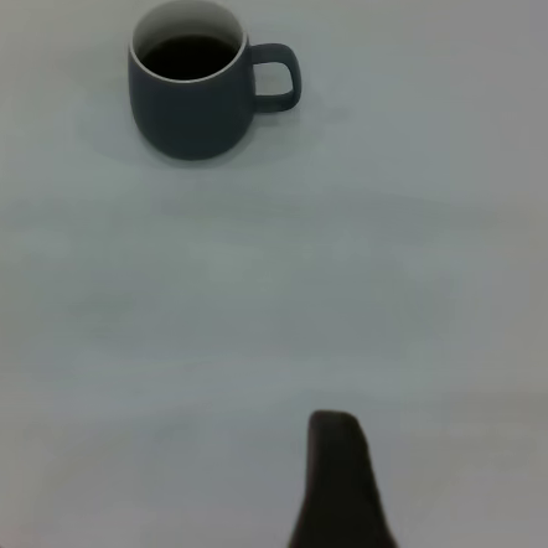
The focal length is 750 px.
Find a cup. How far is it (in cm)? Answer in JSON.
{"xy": [187, 108], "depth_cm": 52.2}
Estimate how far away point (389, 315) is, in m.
0.52
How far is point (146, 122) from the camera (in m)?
0.56
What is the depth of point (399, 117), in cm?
60.1
